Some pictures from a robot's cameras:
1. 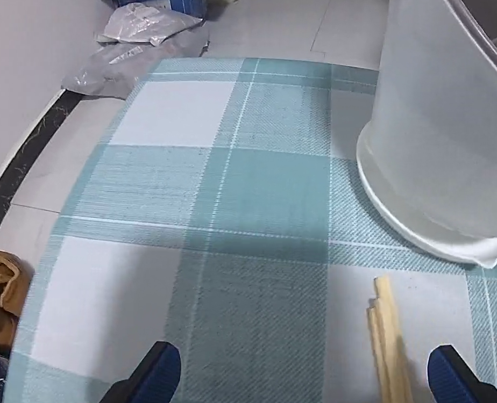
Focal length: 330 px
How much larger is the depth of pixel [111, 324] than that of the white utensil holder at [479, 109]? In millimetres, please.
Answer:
59 millimetres.
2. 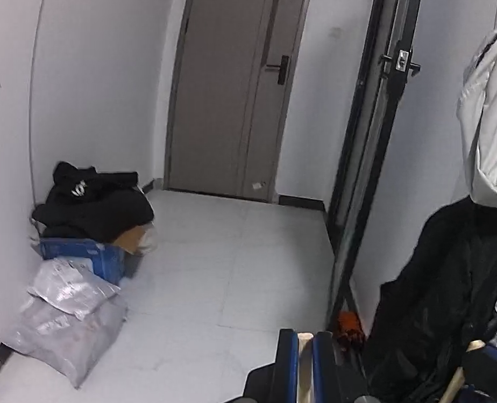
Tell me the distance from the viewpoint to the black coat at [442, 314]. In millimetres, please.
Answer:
388 millimetres.
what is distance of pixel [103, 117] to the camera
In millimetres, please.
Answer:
1560 millimetres.
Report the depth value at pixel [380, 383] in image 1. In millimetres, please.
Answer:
113 millimetres.
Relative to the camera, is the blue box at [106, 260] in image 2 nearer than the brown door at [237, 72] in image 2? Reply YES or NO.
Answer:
YES.
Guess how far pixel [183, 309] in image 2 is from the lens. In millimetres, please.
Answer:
1230 millimetres.
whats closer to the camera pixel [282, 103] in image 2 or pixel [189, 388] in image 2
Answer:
Pixel [189, 388] in image 2.
